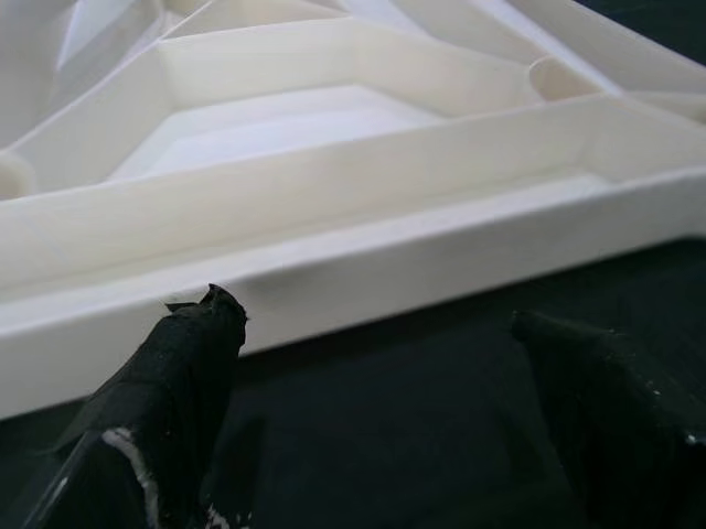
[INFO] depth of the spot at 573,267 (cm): 16
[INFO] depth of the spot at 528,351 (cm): 10
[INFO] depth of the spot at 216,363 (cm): 8
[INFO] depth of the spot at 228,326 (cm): 9
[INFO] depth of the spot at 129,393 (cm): 6
